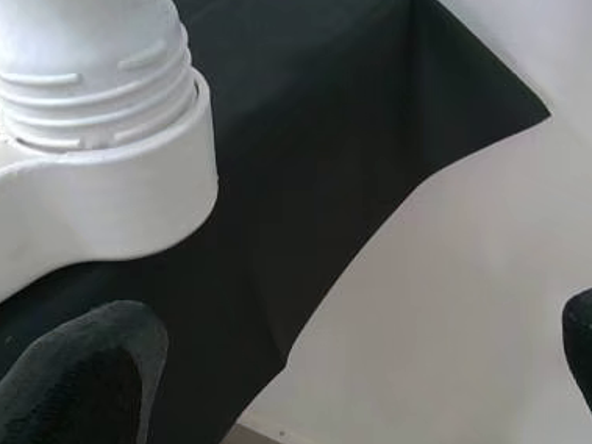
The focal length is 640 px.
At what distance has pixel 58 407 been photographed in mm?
71

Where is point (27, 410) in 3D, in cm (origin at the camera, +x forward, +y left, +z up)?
(7.0, 2.9, -2.0)

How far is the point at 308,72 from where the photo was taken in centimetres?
33.9

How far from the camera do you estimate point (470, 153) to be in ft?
1.47

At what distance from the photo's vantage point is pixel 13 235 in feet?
0.67

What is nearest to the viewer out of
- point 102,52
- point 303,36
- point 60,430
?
point 60,430

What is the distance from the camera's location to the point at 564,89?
0.41 metres

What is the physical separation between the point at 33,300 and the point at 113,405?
15.0 centimetres

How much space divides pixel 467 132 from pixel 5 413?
1.332ft

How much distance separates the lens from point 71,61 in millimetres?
185

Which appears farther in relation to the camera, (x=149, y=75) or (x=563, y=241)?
(x=563, y=241)

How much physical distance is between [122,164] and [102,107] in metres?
0.02

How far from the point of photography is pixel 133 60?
189mm

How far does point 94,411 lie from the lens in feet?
0.25

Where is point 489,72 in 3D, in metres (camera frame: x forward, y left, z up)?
(0.411, -0.125, 0.096)

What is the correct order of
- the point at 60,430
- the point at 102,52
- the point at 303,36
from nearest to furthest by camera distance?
the point at 60,430
the point at 102,52
the point at 303,36

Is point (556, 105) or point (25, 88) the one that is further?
point (556, 105)

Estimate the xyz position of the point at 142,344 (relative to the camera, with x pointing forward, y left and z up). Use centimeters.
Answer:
(9.2, 2.2, -1.8)

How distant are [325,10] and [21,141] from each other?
0.751ft

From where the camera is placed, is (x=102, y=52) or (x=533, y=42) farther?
(x=533, y=42)

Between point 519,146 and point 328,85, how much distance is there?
0.17 m

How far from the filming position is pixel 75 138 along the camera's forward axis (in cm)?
19.7

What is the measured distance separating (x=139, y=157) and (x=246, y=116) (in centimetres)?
10.4
